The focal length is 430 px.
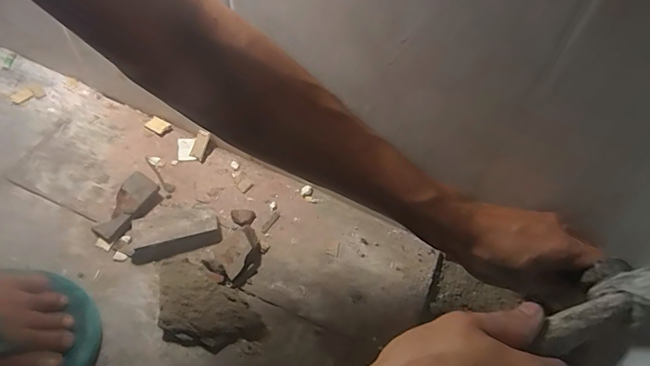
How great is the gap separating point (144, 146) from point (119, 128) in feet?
0.158

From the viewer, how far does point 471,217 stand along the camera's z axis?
34.3 cm

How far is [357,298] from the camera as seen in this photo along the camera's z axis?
0.452 m

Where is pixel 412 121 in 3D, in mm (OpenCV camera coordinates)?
(74, -52, 364)

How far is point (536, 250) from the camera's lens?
1.088ft

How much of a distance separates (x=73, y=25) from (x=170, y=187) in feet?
0.932

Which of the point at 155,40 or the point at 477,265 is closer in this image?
the point at 155,40

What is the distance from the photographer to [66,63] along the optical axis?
585mm

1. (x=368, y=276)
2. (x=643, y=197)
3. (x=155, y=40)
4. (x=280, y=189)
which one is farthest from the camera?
(x=280, y=189)

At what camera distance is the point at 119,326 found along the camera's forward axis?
41.9 cm

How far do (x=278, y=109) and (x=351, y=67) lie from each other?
0.093 m

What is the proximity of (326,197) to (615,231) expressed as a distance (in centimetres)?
29.2

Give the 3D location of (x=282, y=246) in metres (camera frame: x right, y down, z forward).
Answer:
(-0.047, 0.072, 0.480)

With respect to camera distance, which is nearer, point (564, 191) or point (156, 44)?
point (156, 44)

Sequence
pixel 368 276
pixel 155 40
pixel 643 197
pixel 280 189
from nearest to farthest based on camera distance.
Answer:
pixel 155 40 → pixel 643 197 → pixel 368 276 → pixel 280 189

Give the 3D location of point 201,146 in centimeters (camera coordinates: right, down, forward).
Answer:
(-15.6, -4.6, 54.0)

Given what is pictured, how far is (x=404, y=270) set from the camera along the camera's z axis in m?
0.475

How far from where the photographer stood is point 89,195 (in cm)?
50.1

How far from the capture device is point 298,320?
436 millimetres

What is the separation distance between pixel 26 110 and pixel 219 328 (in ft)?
1.346

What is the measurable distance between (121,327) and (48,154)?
0.258m

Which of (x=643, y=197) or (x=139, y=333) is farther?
(x=139, y=333)

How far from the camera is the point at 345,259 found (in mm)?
478
